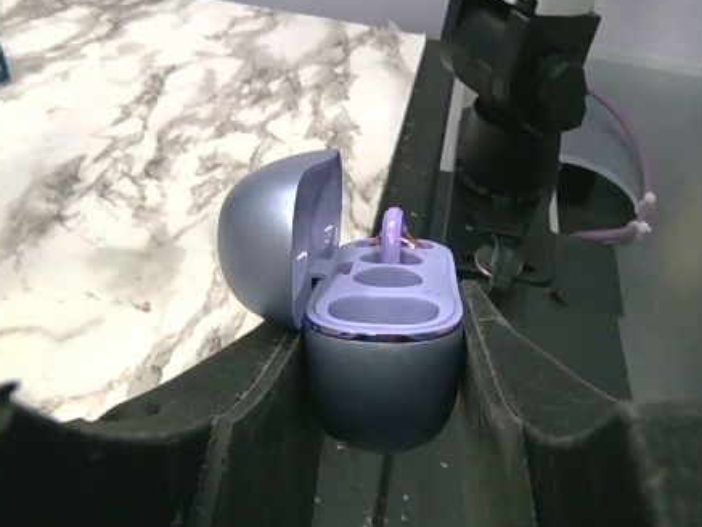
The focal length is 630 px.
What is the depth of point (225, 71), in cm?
54.4
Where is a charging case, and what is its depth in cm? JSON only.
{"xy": [384, 331], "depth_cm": 9.7}
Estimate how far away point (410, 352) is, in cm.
9.7
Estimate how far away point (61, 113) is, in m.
0.47
